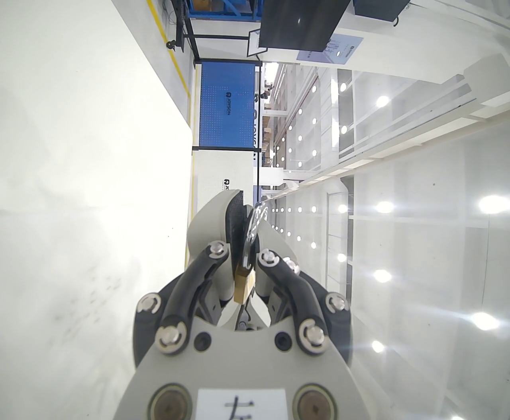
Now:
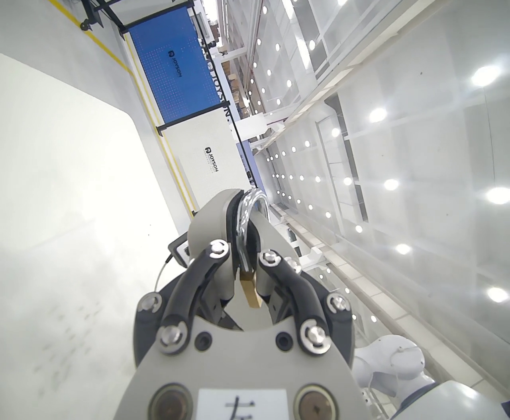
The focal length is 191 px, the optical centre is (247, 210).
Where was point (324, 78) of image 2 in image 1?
[346, 159]
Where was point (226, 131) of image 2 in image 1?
[248, 172]
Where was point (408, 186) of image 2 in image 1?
[398, 283]
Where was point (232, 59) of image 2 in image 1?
[273, 116]
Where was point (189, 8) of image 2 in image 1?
[257, 66]
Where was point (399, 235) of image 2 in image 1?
[377, 330]
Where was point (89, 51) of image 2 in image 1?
[164, 65]
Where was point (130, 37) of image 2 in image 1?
[200, 69]
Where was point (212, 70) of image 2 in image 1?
[255, 119]
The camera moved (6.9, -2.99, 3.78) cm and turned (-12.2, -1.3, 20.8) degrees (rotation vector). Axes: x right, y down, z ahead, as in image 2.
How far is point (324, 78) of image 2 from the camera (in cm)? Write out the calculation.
In image 1: (346, 159)
Lens distortion: too large to triangulate
Depth ≈ 401.2 cm
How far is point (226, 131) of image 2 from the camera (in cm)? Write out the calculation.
In image 1: (248, 172)
Lens distortion: small
Without the rotation = (248, 172) rotated by (12.2, 1.3, -20.8) degrees = (230, 130)
Parallax in x = 230 − 226 = 4 px, too small to triangulate
Depth ≈ 276.6 cm
